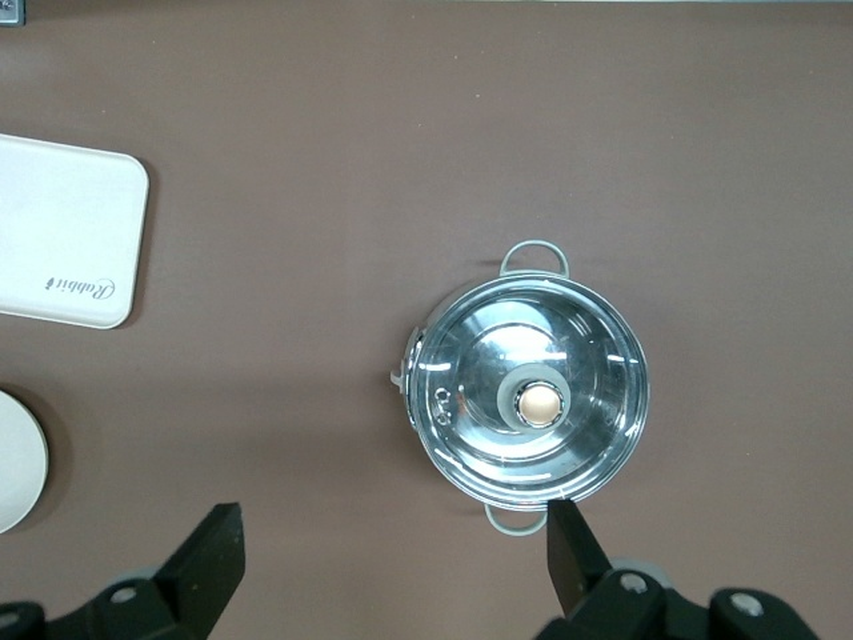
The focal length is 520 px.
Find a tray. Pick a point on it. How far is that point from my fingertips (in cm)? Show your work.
Where the fingertips would meet: pixel (395, 510), depth ≈ 16.4 cm
Tray: pixel (67, 234), depth ≈ 64.3 cm
Ahead = object depth - fingertip depth = 64.3 - 16.4 = 47.9 cm
Right of the fingertips ≈ -44.6 cm
Down from the fingertips ≈ -17.1 cm
Total distance = sqrt(ahead^2 + right^2 + down^2) = sqrt(47.9^2 + (-44.6)^2 + (-17.1)^2) = 67.6 cm
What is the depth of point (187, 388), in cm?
65.5
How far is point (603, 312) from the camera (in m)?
0.51
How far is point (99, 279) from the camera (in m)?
0.65
